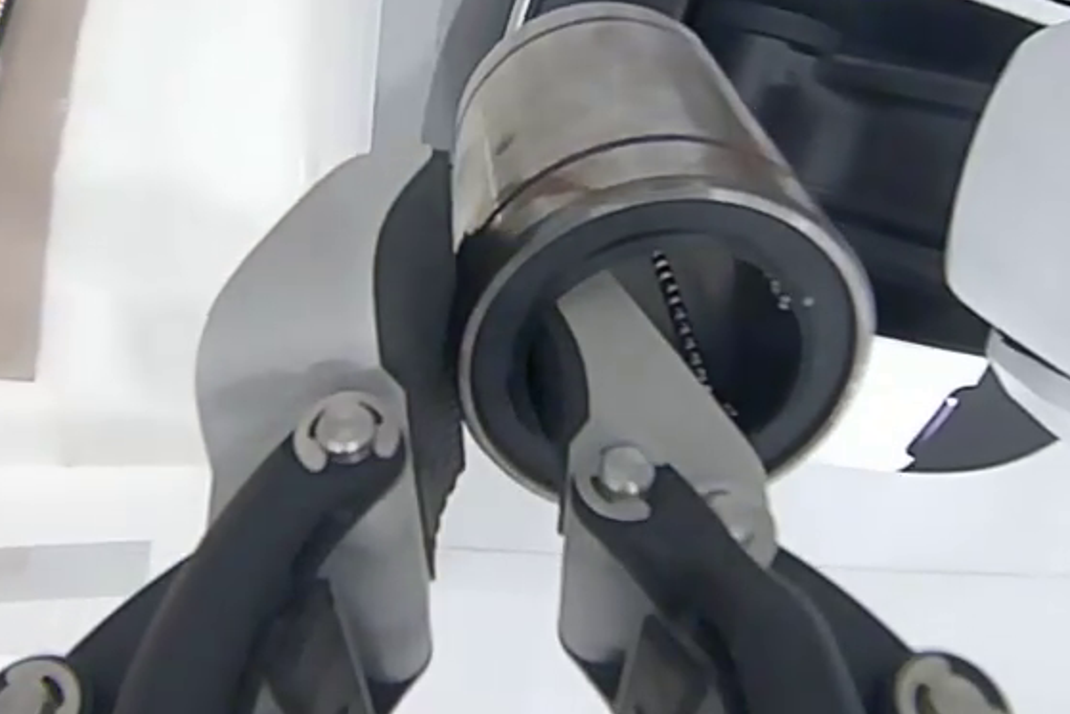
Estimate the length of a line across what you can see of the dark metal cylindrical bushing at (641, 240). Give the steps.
Physical size ≈ 4.8 cm
Edge pixels: (460, 261), (825, 220)
Size in pixels = √((825 - 460)² + (261 - 220)²) = 367 px
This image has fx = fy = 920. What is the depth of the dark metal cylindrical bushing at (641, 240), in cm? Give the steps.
Depth = focal length × physical size / size in pixels = 920 × 4.8 / 367 = 12.0 cm
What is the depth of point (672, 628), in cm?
8.2
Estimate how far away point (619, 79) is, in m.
0.139
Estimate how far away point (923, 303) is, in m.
0.864
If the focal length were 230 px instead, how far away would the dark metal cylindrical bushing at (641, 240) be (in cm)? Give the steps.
Depth = focal length × physical size / size in pixels = 230 × 4.8 / 367 = 3.0 cm
